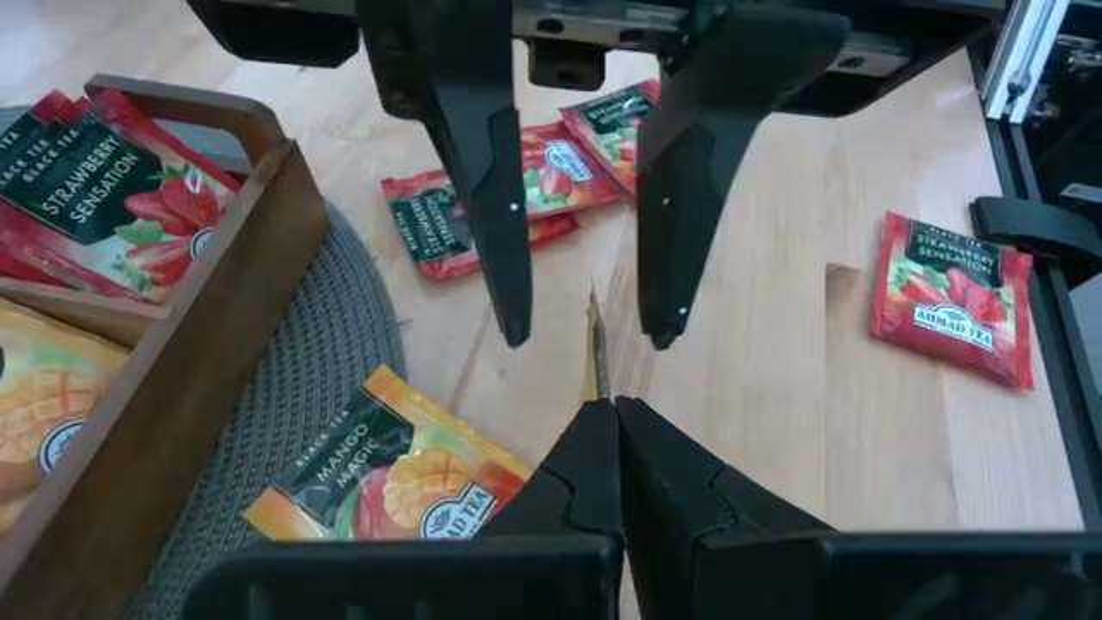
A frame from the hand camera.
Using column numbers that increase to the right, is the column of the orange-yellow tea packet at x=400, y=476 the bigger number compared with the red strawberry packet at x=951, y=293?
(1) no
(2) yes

1

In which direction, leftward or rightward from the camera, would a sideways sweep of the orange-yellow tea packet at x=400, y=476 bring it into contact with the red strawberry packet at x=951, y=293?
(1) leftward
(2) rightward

2

